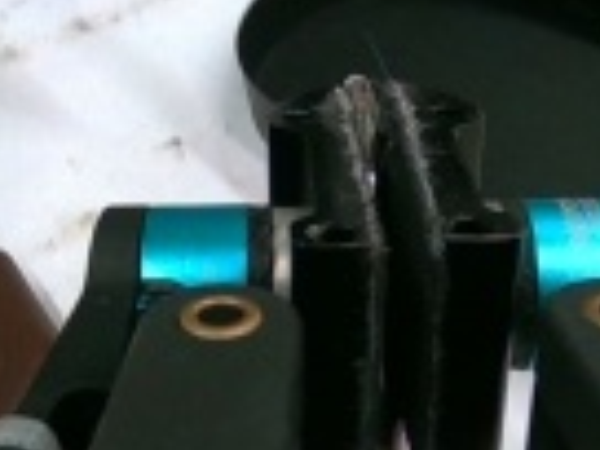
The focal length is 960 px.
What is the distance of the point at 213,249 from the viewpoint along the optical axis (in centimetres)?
9.3

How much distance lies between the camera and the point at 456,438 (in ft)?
0.300

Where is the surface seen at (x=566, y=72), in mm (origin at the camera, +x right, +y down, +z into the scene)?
(107, -61, 387)

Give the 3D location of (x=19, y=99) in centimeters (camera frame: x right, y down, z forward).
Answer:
(-12.7, -5.7, 43.5)

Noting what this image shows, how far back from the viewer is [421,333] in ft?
0.296

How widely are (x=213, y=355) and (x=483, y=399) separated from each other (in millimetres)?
31

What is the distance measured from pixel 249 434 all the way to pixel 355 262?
27 millimetres

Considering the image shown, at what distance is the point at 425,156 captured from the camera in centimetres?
10.0

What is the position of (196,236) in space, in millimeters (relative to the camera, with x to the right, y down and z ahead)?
(-10, 1, 95)

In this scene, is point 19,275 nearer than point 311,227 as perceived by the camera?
No

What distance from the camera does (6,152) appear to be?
406 mm

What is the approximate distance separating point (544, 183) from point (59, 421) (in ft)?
0.943

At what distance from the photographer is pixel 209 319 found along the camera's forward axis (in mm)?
76

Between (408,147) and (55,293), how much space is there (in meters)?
0.257

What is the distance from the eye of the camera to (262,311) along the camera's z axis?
0.248 feet

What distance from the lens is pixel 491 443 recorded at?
0.092 m

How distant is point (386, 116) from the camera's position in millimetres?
114
